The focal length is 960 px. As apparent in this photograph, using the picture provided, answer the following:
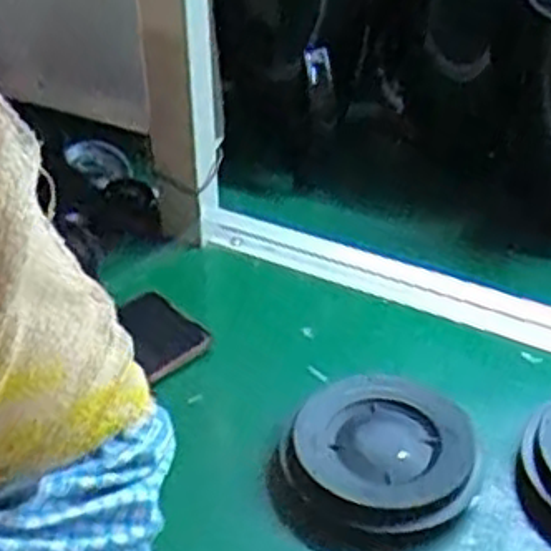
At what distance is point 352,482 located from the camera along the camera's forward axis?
0.559 meters

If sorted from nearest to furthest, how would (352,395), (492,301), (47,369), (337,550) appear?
1. (47,369)
2. (337,550)
3. (352,395)
4. (492,301)

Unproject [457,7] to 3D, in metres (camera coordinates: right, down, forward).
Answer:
(0.134, -0.198, 0.742)

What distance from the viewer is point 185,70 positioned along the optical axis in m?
0.688

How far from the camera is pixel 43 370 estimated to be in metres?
0.297

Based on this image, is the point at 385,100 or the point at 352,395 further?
the point at 385,100

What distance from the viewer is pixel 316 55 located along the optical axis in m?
0.797

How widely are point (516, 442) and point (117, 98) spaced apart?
398 mm

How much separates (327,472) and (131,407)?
0.820 ft

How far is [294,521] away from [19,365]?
312 mm

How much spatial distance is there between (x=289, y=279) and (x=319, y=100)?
169mm

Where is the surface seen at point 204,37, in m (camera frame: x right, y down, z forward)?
(-0.049, -0.164, 0.677)

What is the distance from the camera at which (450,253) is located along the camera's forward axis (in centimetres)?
78.3

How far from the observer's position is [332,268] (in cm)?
75.1

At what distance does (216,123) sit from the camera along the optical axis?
2.402 ft

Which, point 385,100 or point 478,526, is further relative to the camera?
point 385,100

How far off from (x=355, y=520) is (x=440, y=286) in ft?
0.793

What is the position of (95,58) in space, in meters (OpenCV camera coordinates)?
(-0.139, -0.166, 0.749)

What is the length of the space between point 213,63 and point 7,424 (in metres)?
0.457

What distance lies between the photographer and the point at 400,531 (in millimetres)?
548

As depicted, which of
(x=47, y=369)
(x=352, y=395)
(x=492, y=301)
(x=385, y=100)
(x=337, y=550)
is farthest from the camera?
(x=385, y=100)

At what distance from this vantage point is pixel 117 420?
0.327m

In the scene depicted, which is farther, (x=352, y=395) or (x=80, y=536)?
(x=352, y=395)
